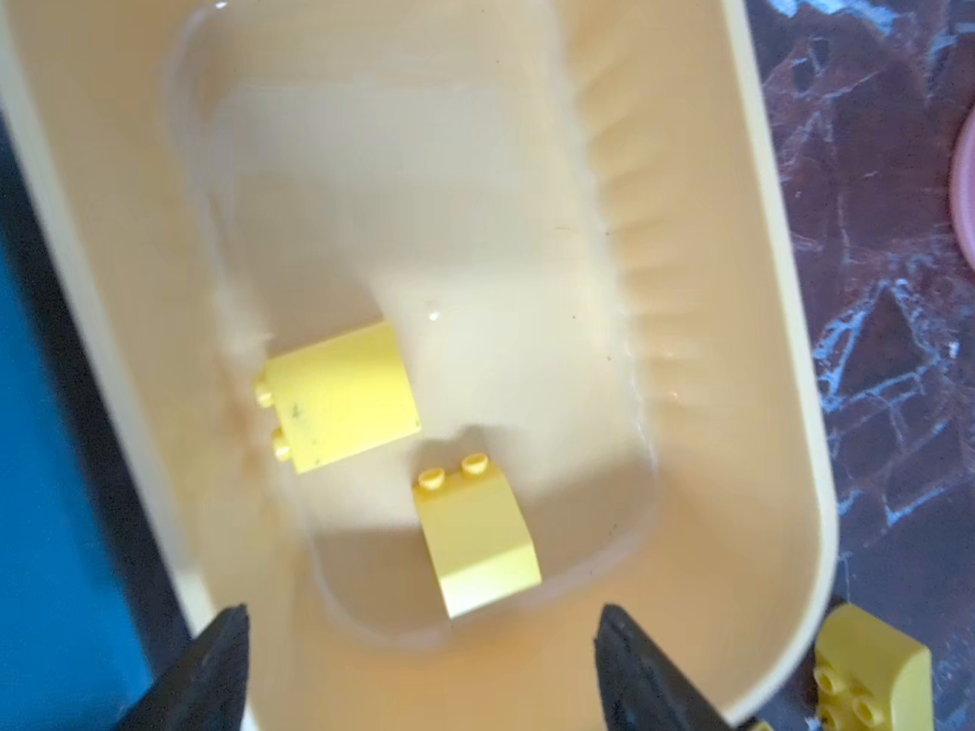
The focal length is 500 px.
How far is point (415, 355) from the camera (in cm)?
17.8
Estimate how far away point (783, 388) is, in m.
0.135
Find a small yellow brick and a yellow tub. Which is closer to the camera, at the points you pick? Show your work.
Small yellow brick: pixel (337, 393), depth: about 14.3 cm
Yellow tub: pixel (431, 120), depth: about 17.2 cm
Compare the depths: 14.3 < 17.2
Answer: small yellow brick
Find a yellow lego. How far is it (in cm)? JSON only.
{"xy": [872, 665], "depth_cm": 19.8}
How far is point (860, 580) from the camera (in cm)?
22.2
